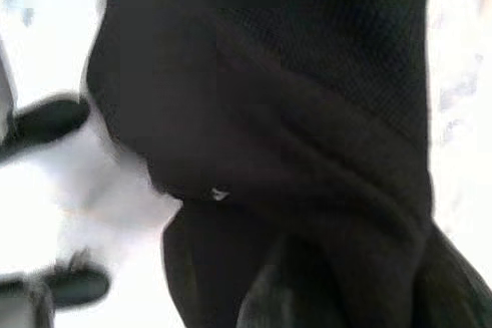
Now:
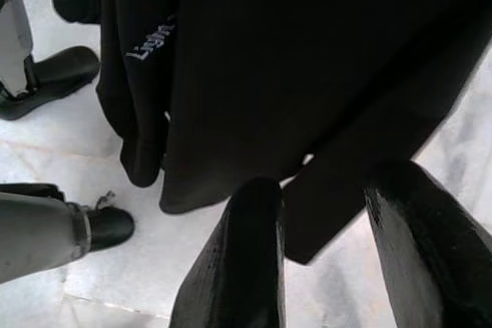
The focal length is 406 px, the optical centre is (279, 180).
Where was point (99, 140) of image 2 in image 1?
[82, 192]
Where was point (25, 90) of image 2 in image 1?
[6, 138]
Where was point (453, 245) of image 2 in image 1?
on the gripper
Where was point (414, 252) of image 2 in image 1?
on the gripper
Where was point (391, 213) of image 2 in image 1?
on the gripper
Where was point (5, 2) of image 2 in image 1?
out of view
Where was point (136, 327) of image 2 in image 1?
out of view
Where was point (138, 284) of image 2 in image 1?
out of view
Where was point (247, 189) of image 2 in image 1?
on the gripper
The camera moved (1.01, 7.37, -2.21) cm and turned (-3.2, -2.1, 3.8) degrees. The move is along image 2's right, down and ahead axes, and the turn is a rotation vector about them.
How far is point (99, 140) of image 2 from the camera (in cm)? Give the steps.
In image 1: (82, 192)
Lens distortion: small
Without the rotation = (82, 192) rotated by (3.2, 2.1, -3.8) degrees = (101, 182)
Disparity in y = 182 - 140 = 42 px
Pixels from centre = 182 - 180 = 2 px
Depth = (focal length · move down - pixels from centre · move ahead) / disparity = (406 · 7.37 - 2 · (-2.21)) / 42 = (2992.22 - (-4.42)) / 42 = 2996.64 / 42 = 71.3 cm
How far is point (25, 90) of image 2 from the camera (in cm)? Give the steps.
In image 1: (6, 138)
Lens distortion: small
Without the rotation = (6, 138) rotated by (3.2, 2.1, -3.8) degrees = (23, 134)
Disparity in y = 134 - 90 = 44 px
Pixels from centre = 134 - 180 = -46 px
Depth = (focal length · move down - pixels from centre · move ahead) / disparity = (406 · 7.37 - (-46) · (-2.21)) / 44 = (2992.22 - 101.66) / 44 = 2890.56 / 44 = 65.7 cm
